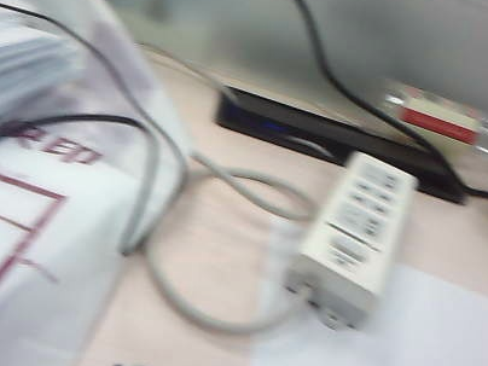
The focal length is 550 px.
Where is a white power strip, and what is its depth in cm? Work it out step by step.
Pixel: (346, 259)
Endpoints: (315, 222), (392, 261)
Size in pixels = sqrt((392 - 315)**2 + (261 - 222)**2) = 86 px
Actual size ~ 5.6 cm
Distance = focal length * actual size / size in pixels = 550 * 5.6 / 86 = 35.8 cm
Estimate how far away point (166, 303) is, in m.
0.325
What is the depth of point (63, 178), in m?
0.345
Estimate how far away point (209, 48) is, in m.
0.674
